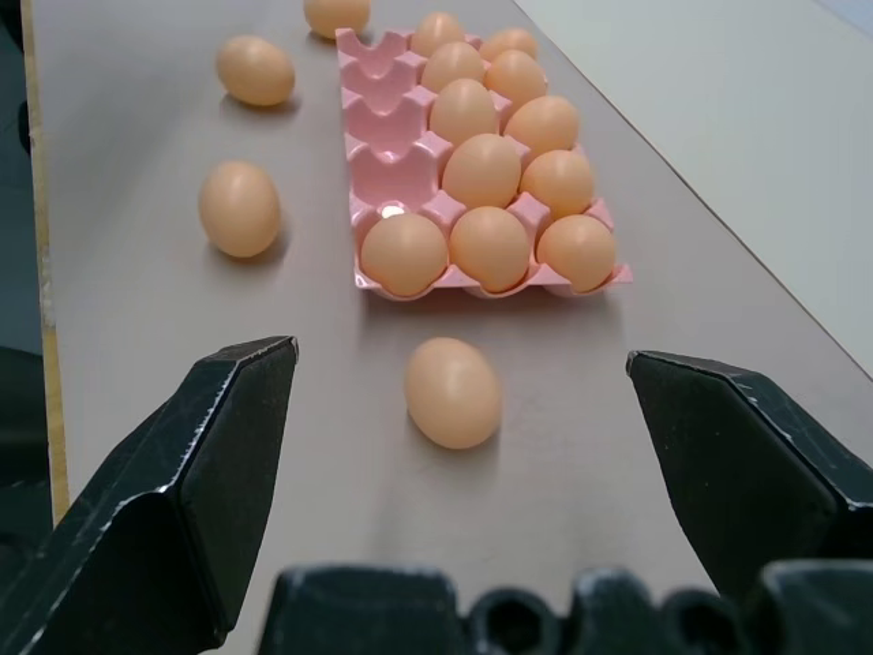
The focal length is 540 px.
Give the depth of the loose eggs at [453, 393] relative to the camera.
approx. 0.21 metres
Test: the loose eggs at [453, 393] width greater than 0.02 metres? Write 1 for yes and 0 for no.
1
